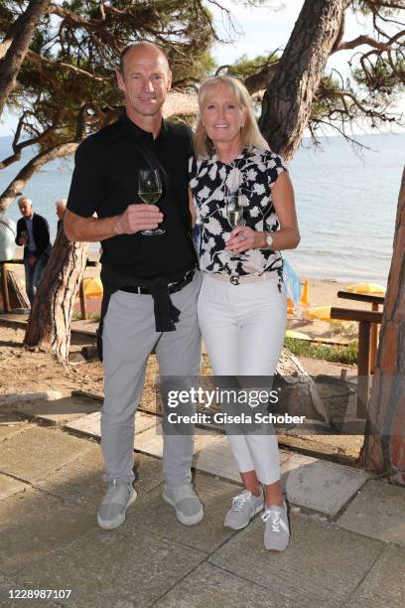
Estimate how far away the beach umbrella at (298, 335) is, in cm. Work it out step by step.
Endpoints: (285, 333), (311, 338)
Real span ≈ 39.2 cm
Apparent span = √((311 - 285)² + (338 - 333)²) = 26 px
Focal length ≈ 610 px
Depth = focal length · real span / apparent span = 610 · 39.2 / 26 = 919.7 cm
